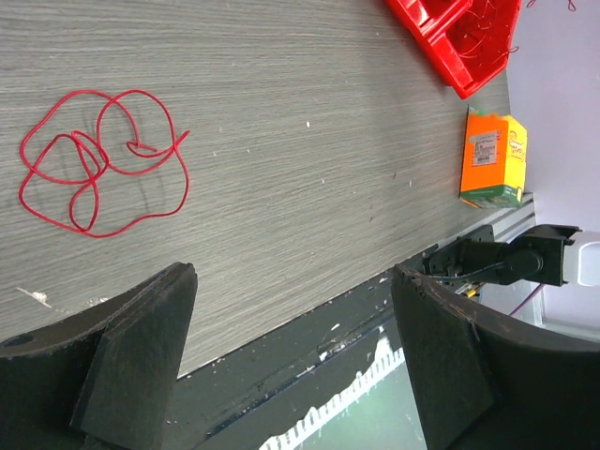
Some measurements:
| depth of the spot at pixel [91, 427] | 7 cm |
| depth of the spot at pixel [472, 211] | 60 cm |
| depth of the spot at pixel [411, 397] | 50 cm |
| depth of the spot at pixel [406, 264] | 49 cm |
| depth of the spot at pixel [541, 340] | 7 cm |
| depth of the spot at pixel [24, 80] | 24 cm |
